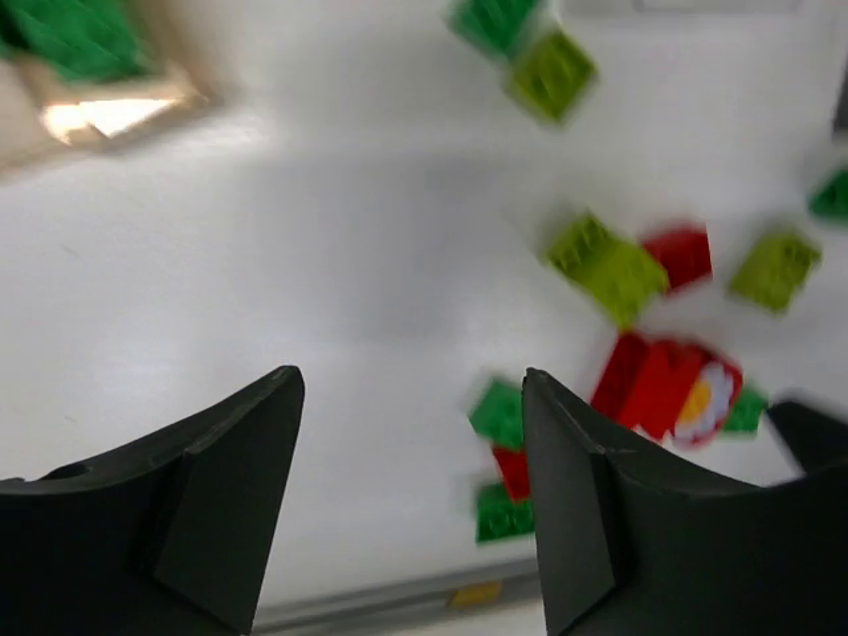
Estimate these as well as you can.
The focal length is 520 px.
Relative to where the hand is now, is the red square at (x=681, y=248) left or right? right
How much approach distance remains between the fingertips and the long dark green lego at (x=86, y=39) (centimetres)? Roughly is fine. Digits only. 12
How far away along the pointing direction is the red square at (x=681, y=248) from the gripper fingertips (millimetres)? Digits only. 132
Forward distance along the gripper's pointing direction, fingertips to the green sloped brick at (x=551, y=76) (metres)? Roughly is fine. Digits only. 0.16
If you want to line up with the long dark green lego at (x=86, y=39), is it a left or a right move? left
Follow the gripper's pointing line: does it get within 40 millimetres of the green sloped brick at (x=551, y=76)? No
